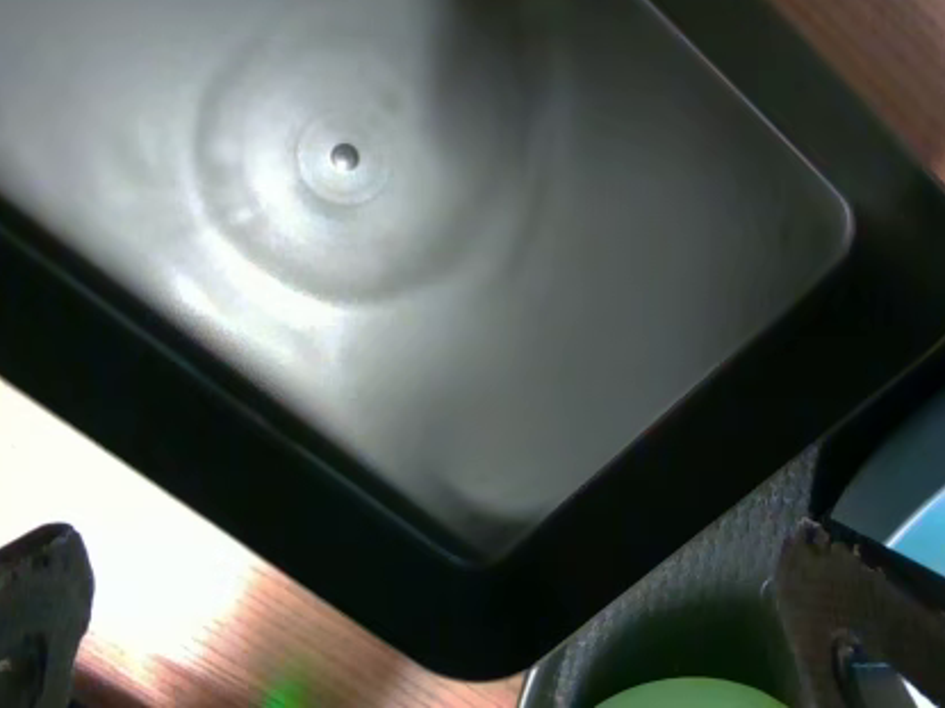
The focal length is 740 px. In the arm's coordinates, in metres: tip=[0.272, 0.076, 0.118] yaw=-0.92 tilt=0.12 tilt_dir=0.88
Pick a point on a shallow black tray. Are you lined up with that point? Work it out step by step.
Shallow black tray: at (472, 615)
Spot straight below the gripper: (445, 267)
Offset right in the picture ≈ 0.011 m
Offset up in the picture ≈ -0.111 m
Picture right, in the arm's axes = (cos(yaw), sin(yaw)) = (cos(-0.92), sin(-0.92)) = (0.606, -0.796)
Picture up, in the arm's axes = (-sin(yaw), cos(yaw)) = (0.796, 0.606)
Move = offset right · picture right + offset up · picture up = 0.011 · (0.606, -0.796) + (-0.111) · (0.796, 0.606) = (-0.082, -0.076) m
New position = tip + move = (0.272, 0.076) + (-0.082, -0.076) = (0.190, 0.000) m
Distance to move = √((-0.082)² + (-0.076)²) = 0.112 m
Lined up (within 0.02 m)? 0.112 ≥ 0.02, so no
